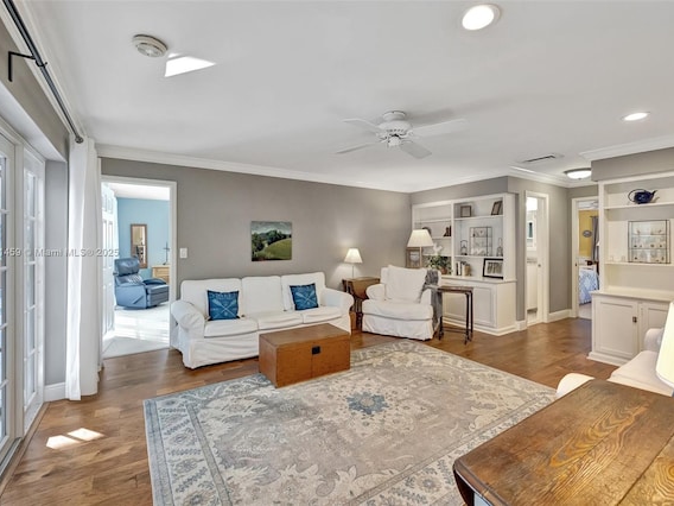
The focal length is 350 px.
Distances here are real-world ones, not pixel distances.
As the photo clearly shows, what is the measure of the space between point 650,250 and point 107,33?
5270 mm

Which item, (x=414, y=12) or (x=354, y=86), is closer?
(x=414, y=12)

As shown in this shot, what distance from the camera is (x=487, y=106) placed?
8.81ft

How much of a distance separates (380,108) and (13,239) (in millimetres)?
2686

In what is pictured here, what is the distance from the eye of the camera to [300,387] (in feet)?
10.4

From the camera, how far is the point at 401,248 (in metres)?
6.51

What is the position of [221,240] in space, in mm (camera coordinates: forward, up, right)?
(4675, 166, -1538)

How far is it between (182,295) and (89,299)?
1.18 m

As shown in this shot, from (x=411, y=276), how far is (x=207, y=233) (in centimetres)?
294

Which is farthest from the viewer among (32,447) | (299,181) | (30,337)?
(299,181)

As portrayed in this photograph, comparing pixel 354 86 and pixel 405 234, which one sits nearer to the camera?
pixel 354 86

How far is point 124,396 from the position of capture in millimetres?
3090

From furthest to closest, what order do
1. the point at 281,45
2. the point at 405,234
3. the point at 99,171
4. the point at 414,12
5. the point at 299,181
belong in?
1. the point at 405,234
2. the point at 299,181
3. the point at 99,171
4. the point at 281,45
5. the point at 414,12

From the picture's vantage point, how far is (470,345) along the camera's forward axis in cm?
444

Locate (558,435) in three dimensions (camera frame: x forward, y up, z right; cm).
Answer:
(110, -59, 71)

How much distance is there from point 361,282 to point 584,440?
4.56m

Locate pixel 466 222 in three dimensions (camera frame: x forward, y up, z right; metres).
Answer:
(5.91, 0.52, 2.25)

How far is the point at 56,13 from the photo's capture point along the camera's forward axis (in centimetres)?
171

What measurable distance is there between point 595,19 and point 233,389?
3.55m

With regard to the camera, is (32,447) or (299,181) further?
(299,181)

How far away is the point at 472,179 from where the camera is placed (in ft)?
17.6

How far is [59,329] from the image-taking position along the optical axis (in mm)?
3114

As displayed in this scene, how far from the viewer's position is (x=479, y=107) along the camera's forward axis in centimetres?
270
